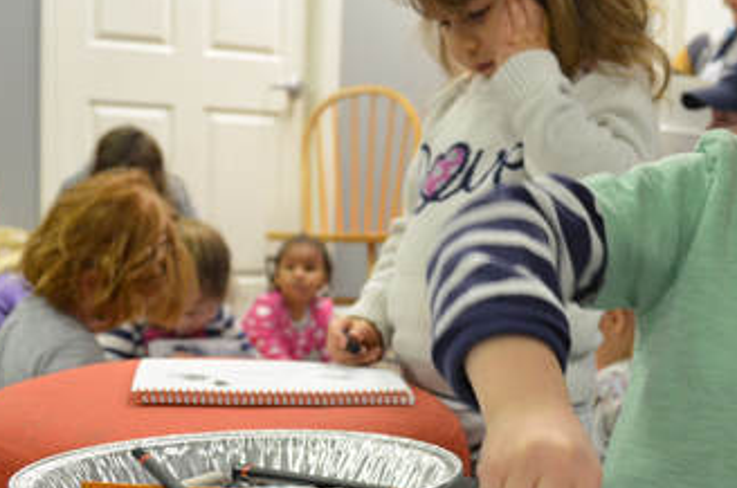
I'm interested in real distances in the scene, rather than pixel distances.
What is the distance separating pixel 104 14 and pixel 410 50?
1.07 metres

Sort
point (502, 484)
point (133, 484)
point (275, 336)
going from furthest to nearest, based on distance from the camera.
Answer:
1. point (275, 336)
2. point (133, 484)
3. point (502, 484)

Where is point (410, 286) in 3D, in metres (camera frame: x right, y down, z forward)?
(0.05, 0.05, 1.29)

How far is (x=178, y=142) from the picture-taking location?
384 centimetres

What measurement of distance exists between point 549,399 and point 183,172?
3.49m

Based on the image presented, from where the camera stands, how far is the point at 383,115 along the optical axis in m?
4.00

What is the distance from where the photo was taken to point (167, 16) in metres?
3.80

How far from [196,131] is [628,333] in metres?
2.42

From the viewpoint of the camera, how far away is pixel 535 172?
3.98 feet

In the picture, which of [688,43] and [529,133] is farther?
[688,43]

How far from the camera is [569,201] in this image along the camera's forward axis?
62 cm

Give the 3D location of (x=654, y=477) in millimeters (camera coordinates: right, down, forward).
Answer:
(181, 148, 676)

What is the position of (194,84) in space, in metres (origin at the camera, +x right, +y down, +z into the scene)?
(-0.59, -0.54, 3.85)

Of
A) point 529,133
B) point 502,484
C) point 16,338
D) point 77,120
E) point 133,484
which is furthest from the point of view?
point 77,120

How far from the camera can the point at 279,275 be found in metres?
2.90

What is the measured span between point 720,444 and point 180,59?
11.1ft

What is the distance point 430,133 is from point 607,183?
0.73 metres

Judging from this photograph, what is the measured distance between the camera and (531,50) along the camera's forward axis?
123 cm

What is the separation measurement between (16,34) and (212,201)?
32.2 inches

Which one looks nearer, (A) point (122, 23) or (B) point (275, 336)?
(B) point (275, 336)

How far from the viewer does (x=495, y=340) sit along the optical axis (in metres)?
0.49

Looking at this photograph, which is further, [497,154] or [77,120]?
[77,120]

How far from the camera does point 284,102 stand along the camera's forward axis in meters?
3.98
